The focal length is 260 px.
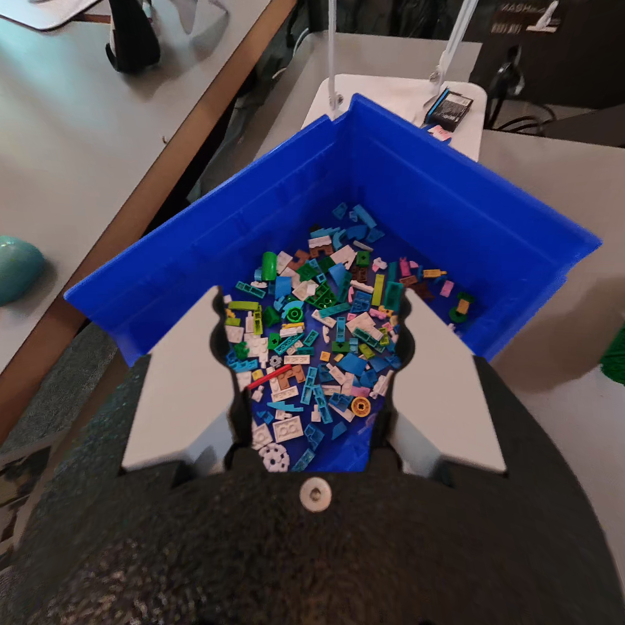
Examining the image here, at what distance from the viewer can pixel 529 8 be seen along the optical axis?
0.32 m

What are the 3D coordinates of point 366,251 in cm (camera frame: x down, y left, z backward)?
(-6.4, -5.6, -27.5)

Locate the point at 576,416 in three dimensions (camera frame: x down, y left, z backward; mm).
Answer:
(85, -217, -216)

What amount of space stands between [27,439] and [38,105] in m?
0.41

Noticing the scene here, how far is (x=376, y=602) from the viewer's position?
38mm

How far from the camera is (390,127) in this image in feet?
0.71

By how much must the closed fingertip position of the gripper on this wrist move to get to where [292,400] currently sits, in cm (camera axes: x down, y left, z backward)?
(9.6, 1.8, -8.7)

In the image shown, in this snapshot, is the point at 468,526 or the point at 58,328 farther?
the point at 58,328

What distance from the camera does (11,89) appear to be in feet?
1.10

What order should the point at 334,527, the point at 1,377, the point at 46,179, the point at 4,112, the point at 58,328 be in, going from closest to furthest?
the point at 334,527 → the point at 1,377 → the point at 58,328 → the point at 46,179 → the point at 4,112

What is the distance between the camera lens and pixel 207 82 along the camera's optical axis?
29.6 cm

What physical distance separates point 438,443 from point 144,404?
0.249 ft

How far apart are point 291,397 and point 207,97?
339 mm

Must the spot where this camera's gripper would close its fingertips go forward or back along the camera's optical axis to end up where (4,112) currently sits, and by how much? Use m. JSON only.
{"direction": "forward", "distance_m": 0.167}

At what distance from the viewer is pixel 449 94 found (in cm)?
33.7

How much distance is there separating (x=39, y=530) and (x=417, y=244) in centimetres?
29.6

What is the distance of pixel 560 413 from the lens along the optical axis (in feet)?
0.71

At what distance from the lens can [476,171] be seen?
0.18 metres

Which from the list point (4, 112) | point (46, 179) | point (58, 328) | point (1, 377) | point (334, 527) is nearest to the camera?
point (334, 527)

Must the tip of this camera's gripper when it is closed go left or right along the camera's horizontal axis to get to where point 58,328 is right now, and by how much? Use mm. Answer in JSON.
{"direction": "left", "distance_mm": 213}

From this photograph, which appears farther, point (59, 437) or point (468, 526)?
point (59, 437)

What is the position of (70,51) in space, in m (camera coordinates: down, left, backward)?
(-0.355, 0.329, -0.357)

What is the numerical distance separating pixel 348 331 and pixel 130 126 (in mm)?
319

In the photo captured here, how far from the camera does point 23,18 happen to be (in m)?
0.40

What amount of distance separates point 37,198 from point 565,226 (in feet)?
1.45

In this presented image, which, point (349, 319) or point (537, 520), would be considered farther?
point (349, 319)

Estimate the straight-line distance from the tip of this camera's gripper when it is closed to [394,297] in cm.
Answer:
13.4
